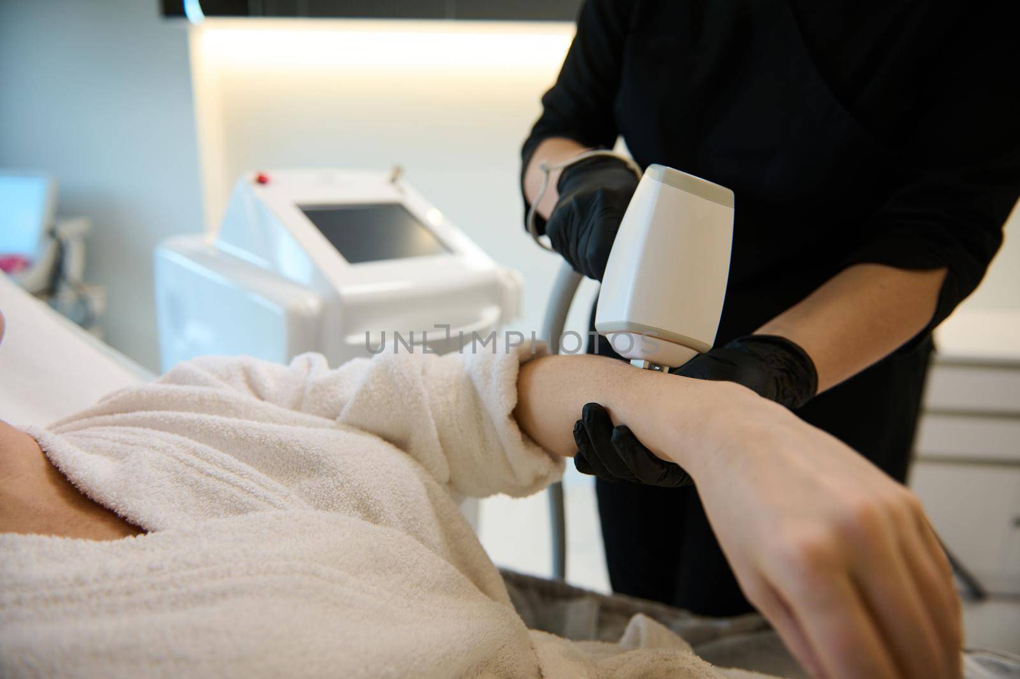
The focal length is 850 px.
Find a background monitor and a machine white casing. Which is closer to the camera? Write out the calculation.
Background monitor: pixel (373, 231), depth ≈ 109.6 cm
Machine white casing: pixel (317, 284), depth ≈ 96.5 cm
Comparison: 96.5 < 109.6
Answer: machine white casing
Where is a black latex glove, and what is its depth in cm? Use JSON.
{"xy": [718, 363], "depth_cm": 66.6}
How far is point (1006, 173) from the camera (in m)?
0.759
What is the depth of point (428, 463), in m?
0.731
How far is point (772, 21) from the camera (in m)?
0.806
